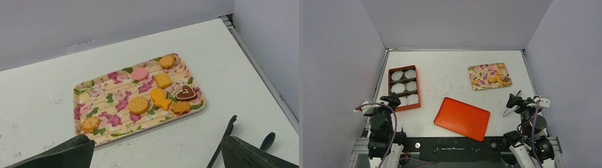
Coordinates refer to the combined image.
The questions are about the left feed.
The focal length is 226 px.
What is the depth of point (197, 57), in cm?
61.0
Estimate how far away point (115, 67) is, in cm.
64.2
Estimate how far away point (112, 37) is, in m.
0.743
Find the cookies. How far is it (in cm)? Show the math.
Location: (138, 105)
Edges: (128, 105), (149, 105)
Size in pixels = 149 - 128 = 21 px
Real size ≈ 5.1 cm
Depth = focal length * real size / size in pixels = 226 * 5.1 / 21 = 54.9 cm
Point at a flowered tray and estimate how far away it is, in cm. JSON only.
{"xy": [108, 98], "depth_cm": 56.3}
